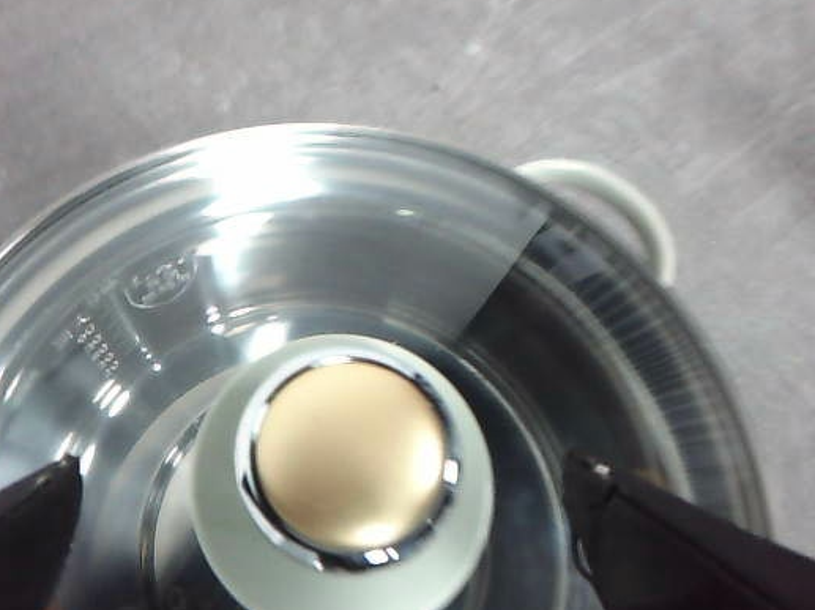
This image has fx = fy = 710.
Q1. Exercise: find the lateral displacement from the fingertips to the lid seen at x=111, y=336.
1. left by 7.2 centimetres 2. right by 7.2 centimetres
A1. 1

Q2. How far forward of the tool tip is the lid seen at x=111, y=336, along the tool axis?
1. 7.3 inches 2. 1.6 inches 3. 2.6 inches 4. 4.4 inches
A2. 4

